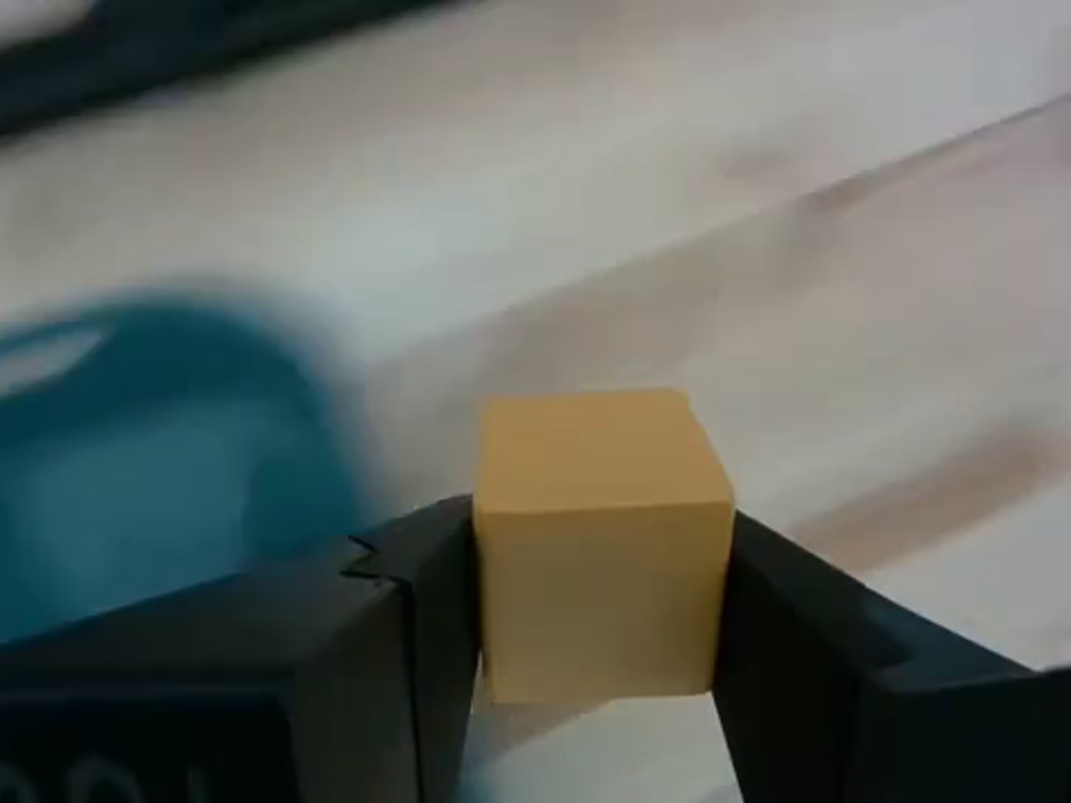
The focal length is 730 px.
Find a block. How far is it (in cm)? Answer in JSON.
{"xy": [605, 509], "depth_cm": 8.0}
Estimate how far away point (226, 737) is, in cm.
3.5
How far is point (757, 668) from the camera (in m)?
0.078
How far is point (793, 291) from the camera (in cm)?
24.6
